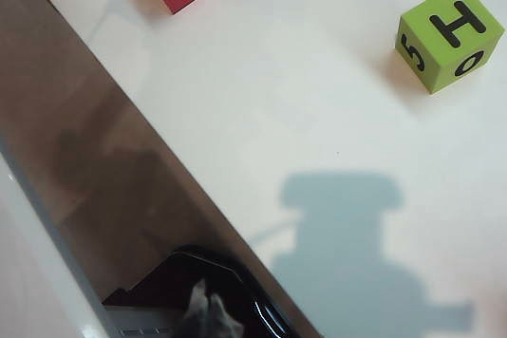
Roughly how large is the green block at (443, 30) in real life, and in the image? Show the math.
Actual size ≈ 6.7 cm
Opposite edges: (422, 3), (474, 69)
Apparent size = √((474 - 422)² + (69 - 3)²) = 84 px
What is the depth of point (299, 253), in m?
0.34
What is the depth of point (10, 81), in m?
1.43
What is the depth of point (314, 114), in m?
0.37
